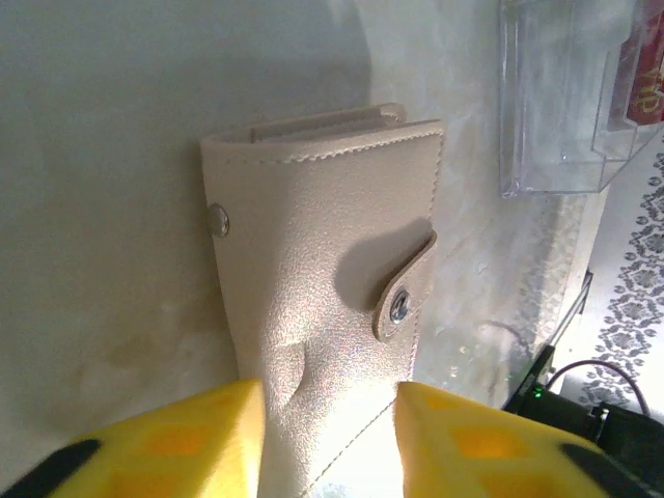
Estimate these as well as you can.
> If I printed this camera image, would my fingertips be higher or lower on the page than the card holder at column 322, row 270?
In the camera image, the fingertips appear lower than the card holder at column 322, row 270.
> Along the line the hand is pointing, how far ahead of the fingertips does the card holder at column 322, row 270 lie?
About 0.015 metres along the axis.
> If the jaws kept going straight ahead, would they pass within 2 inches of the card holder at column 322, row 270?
Yes
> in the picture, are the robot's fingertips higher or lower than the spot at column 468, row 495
In the picture, the robot's fingertips appear higher than the spot at column 468, row 495.
